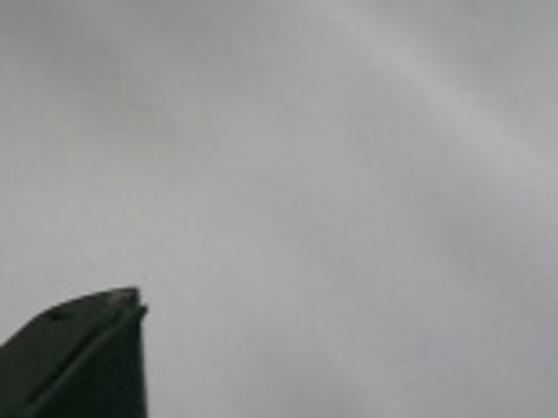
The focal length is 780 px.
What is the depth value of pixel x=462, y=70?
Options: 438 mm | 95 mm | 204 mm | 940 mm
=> 204 mm
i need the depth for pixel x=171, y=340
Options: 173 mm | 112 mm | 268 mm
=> 173 mm
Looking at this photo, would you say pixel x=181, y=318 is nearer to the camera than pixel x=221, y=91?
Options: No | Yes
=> Yes
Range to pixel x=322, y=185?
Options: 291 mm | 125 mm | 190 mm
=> 190 mm
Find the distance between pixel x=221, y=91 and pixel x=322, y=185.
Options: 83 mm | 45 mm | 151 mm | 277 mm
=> 45 mm
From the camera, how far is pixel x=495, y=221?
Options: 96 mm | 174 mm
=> 174 mm
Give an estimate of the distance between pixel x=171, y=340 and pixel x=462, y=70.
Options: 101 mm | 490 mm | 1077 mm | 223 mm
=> 101 mm
